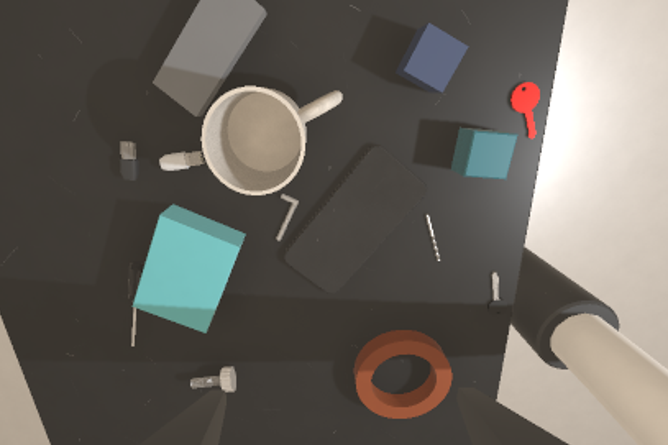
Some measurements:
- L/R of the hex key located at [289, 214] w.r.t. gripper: left
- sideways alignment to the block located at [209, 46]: 0.097 m to the left
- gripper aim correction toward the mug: 0.061 m to the left / 0.070 m up
